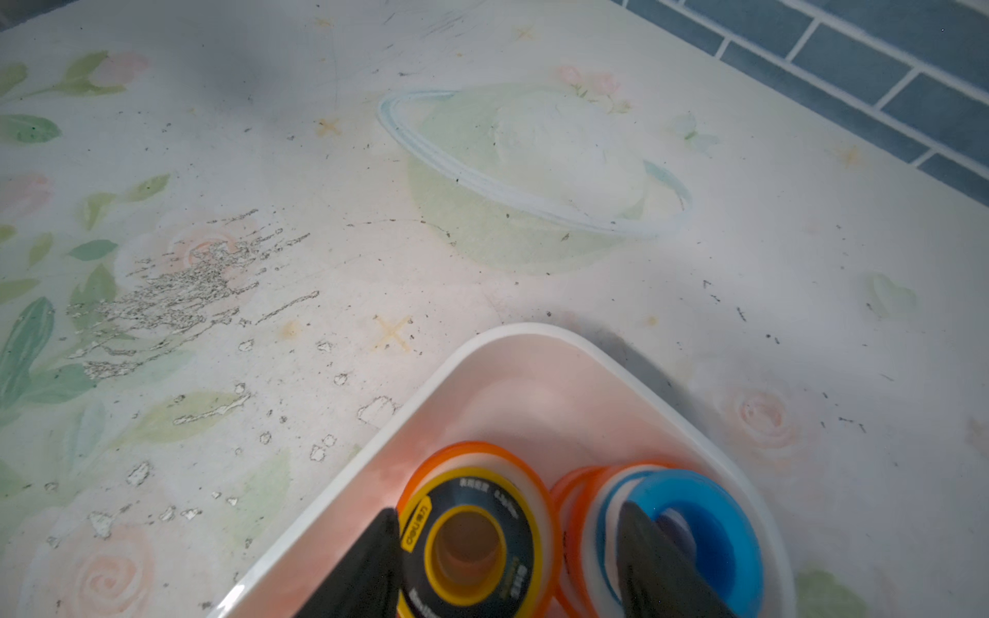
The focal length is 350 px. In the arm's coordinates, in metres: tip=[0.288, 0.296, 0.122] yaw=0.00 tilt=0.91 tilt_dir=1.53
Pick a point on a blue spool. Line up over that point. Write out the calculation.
Blue spool: at (701, 526)
Where the gripper would land: (494, 512)
Gap right in the picture ≈ 0.084 m
Gap up in the picture ≈ -0.004 m
Picture right, in the arm's axes = (cos(yaw), sin(yaw)) = (cos(0.00), sin(0.00)) = (1.000, 0.000)
Picture up, in the arm's axes = (-sin(yaw), cos(yaw)) = (0.000, 1.000)
Move = gap right × picture right + gap up × picture up = 0.084 × (1.000, 0.000) + (-0.004) × (0.000, 1.000) = (0.084, -0.004) m
Target = tip + move = (0.288, 0.296) + (0.084, -0.004) = (0.372, 0.292) m
Distance to move = √(0.084² + (-0.004)²) = 0.084 m
Lined up already (within 0.02 m)? 0.084 ≥ 0.02, so no
